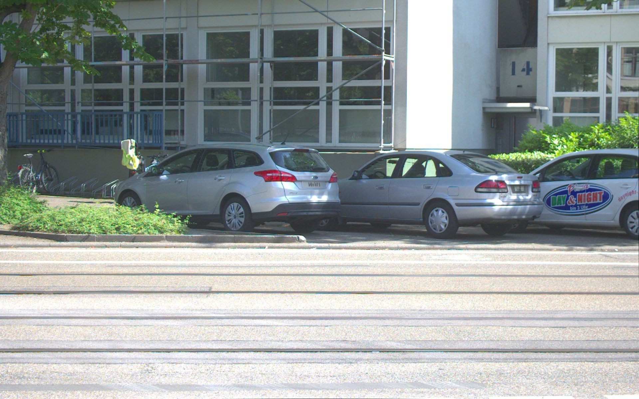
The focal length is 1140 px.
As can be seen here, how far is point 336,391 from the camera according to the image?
23.6ft

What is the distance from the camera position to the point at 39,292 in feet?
37.1

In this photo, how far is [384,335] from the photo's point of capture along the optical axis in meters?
9.02

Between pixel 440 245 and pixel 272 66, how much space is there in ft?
35.9

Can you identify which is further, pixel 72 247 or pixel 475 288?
pixel 72 247

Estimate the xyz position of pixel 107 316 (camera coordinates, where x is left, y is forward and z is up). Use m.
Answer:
(1.79, 9.74, -1.03)

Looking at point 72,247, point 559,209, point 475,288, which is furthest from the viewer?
point 559,209

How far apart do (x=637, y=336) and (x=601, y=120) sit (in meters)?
23.5

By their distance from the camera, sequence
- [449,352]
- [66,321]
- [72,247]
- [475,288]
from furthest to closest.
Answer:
[72,247]
[475,288]
[66,321]
[449,352]

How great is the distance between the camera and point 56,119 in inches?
1123

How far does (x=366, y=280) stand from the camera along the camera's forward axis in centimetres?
1238

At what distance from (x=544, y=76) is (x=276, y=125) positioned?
923 centimetres

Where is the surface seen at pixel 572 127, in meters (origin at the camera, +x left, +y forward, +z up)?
(-6.62, 29.57, 1.76)

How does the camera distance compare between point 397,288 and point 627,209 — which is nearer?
point 397,288

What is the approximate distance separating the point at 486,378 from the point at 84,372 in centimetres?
266

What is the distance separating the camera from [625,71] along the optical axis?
31118 mm

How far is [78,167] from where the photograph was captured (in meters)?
28.0

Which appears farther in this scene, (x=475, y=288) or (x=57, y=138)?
(x=57, y=138)

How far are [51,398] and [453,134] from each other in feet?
74.0

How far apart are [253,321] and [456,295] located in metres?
2.63

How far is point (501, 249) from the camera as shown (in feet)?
54.5

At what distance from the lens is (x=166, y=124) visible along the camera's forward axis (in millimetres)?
27260

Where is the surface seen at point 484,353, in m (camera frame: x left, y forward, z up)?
(-1.20, 8.18, -1.13)
